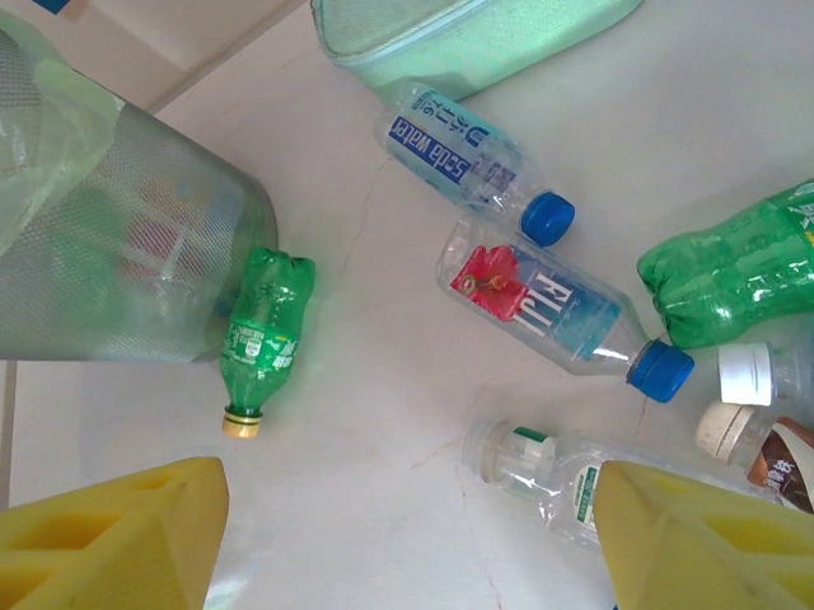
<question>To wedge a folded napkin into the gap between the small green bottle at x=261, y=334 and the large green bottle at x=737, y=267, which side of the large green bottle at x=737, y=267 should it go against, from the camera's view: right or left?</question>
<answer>left</answer>
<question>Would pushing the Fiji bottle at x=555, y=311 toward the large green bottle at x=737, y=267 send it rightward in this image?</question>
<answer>yes</answer>
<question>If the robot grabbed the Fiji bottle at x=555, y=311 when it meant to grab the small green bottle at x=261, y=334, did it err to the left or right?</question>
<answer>right</answer>
